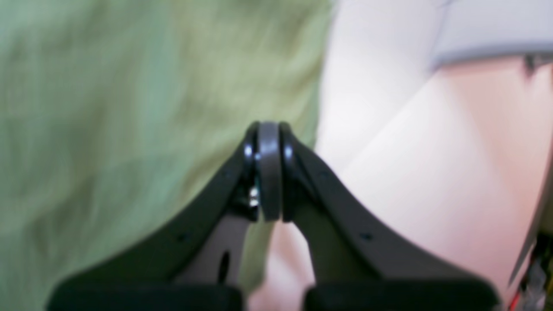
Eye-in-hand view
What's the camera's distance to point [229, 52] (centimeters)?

18 cm

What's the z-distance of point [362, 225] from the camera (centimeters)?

6 cm

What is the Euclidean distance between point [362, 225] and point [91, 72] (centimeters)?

17 cm

